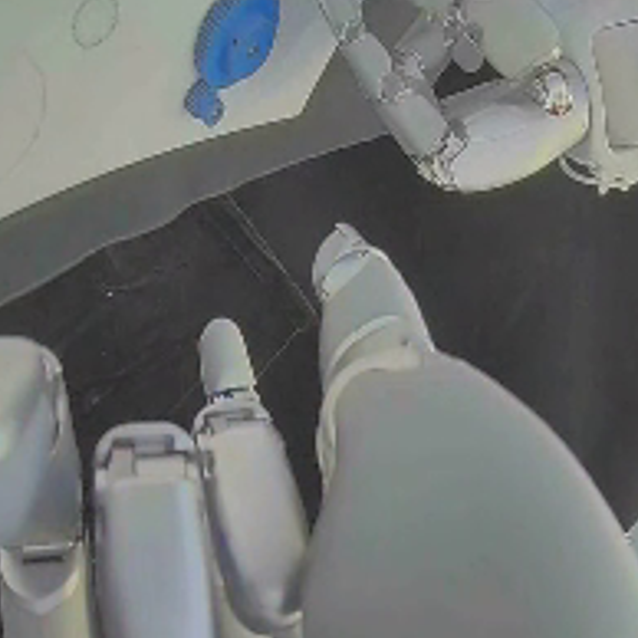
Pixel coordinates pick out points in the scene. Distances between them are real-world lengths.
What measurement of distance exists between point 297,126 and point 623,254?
2.418 ft

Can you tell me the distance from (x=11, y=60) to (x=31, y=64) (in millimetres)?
11

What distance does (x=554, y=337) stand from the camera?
875mm

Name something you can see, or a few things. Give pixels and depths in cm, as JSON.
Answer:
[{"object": "gear", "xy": [235, 31], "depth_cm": 24.6}]

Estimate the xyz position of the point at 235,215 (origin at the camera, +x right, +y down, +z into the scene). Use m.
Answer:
(-0.199, -0.199, 1.049)

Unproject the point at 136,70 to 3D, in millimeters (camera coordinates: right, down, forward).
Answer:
(-100, -112, 226)

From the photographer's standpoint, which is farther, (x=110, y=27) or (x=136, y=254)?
(x=136, y=254)

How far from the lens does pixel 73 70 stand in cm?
19.0

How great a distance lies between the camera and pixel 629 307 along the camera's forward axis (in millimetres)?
816

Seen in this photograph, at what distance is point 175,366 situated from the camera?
2.808ft

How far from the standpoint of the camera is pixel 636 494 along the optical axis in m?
0.886

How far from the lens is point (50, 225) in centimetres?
25.2

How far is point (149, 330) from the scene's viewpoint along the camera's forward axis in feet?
2.820

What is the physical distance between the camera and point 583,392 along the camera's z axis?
881 mm

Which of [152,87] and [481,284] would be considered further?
[481,284]

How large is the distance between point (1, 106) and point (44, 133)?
0.033m

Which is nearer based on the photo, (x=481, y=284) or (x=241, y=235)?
(x=481, y=284)

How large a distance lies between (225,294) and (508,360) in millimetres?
634
